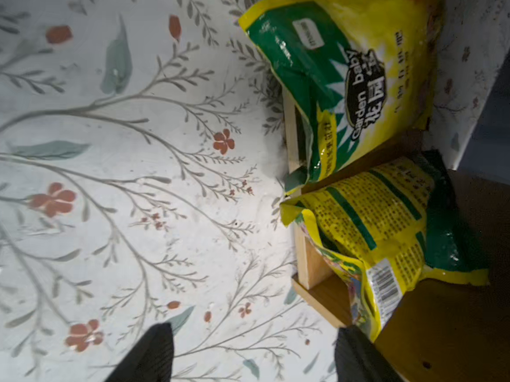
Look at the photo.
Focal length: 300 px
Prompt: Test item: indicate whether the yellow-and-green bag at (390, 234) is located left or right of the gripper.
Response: My answer: right.

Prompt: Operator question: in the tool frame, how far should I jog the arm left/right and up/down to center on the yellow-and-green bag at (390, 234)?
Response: Move 0.083 meters right and 0.030 meters down.

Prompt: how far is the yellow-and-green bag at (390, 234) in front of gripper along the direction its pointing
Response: 0.090 meters more.

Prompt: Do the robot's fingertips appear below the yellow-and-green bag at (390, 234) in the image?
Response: Yes.

